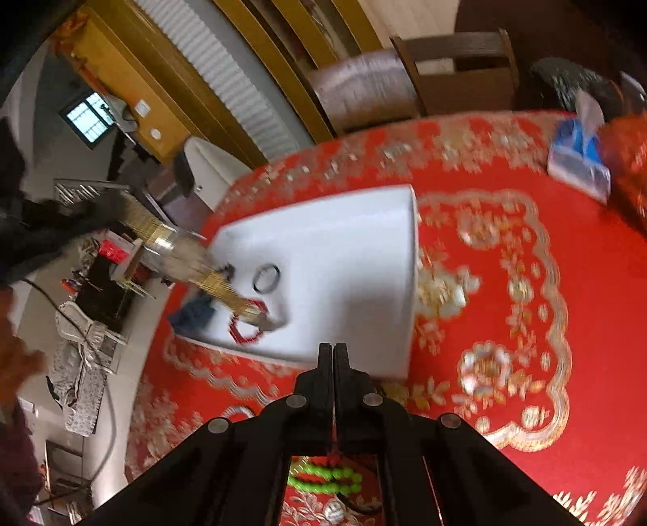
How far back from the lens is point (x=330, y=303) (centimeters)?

26.7

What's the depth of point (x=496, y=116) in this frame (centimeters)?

31.3

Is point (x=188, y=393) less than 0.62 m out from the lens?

yes

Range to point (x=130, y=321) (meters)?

2.429

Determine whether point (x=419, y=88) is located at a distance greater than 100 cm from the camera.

no

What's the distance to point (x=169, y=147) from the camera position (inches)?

36.2

